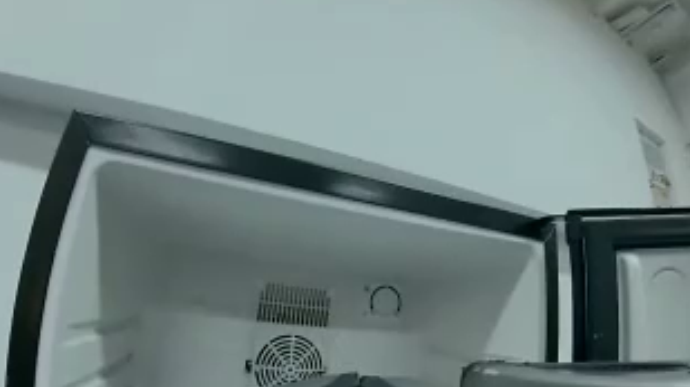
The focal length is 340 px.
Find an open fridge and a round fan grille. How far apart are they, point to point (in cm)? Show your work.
Open fridge: pixel (173, 256), depth ≈ 34.6 cm
Round fan grille: pixel (284, 361), depth ≈ 35.7 cm
Offset across the image ≈ 17.4 cm
Depth offset = 35.7 − 34.6 = 1.1 cm
Distance = √(offset across the image² + depth offset²) = √(17.4² + 1.1²) = 17.4 cm
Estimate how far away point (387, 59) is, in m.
0.87
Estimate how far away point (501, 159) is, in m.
0.95
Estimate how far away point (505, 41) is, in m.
1.15
